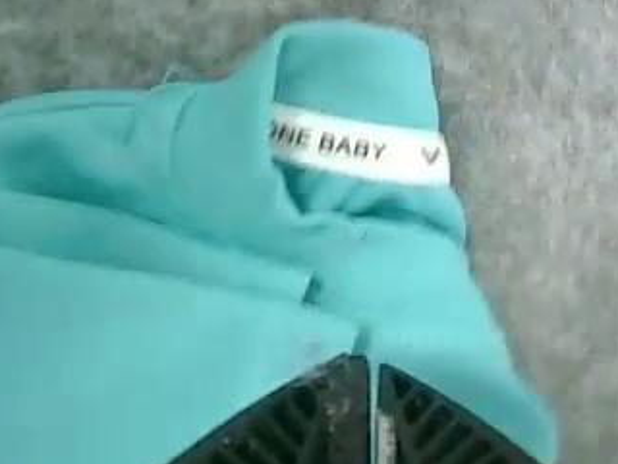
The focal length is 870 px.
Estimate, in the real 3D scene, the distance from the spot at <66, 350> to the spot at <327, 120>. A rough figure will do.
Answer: roughly 6 cm
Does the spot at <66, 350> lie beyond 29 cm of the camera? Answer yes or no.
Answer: no
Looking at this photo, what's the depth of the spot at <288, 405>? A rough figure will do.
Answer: About 12 cm from the camera.
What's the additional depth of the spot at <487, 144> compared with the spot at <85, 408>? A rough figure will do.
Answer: Close to 5 cm.
